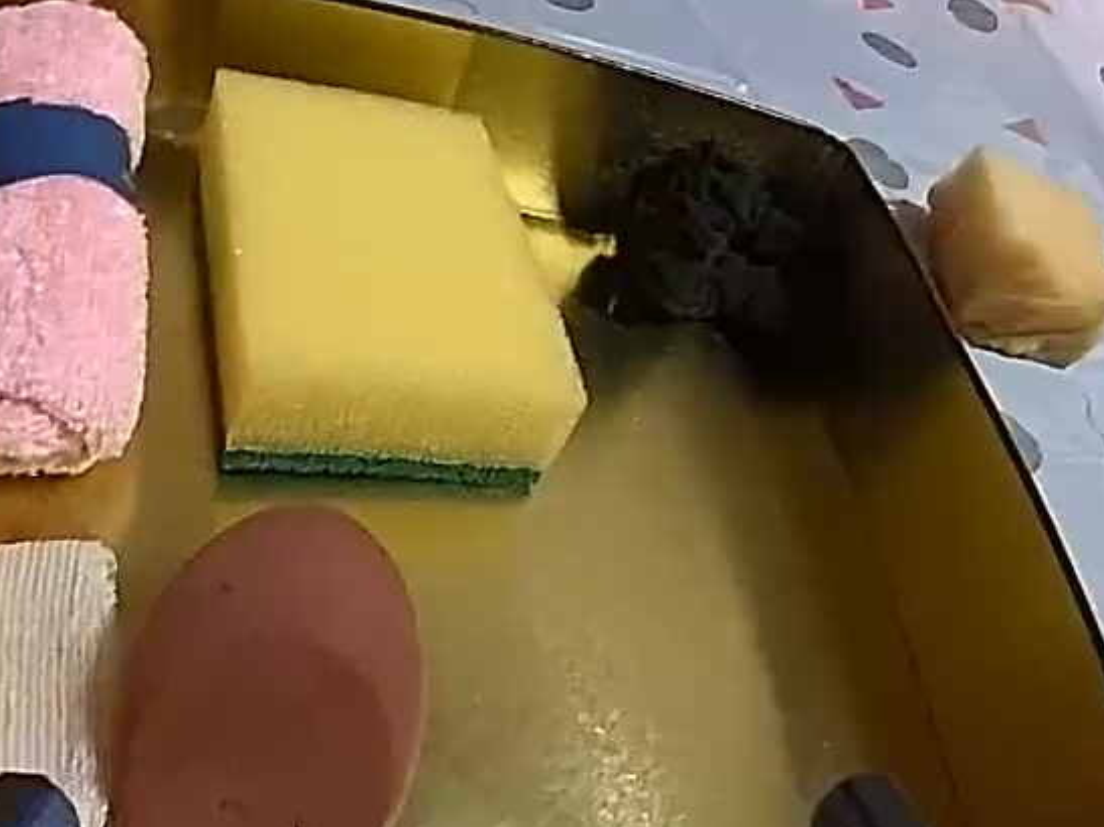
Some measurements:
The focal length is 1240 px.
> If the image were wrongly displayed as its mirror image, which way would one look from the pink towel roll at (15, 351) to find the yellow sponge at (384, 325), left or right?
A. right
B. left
B
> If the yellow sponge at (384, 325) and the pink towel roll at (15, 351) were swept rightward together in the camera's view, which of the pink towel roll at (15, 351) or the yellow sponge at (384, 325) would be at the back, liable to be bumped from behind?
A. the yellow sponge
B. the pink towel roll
B
